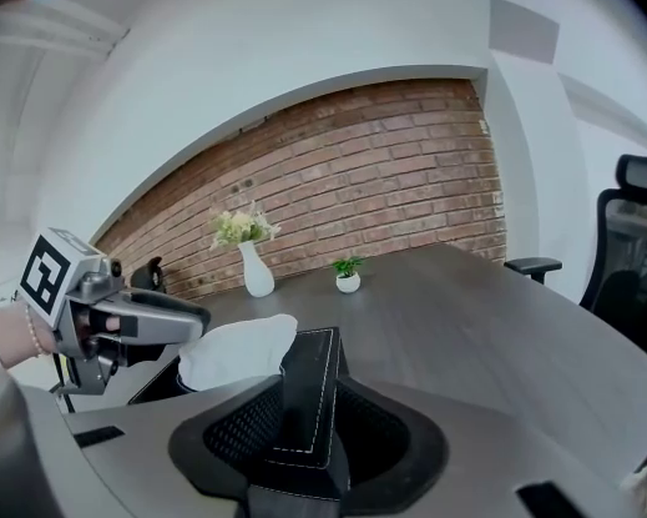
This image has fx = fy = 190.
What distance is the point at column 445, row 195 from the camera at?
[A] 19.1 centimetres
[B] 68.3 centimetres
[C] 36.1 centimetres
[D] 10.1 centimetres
B
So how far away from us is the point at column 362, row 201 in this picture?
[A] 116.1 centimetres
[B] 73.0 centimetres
B
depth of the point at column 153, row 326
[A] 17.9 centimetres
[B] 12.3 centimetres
B
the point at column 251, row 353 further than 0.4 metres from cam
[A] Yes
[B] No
B
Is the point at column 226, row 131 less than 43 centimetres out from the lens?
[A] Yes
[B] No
B
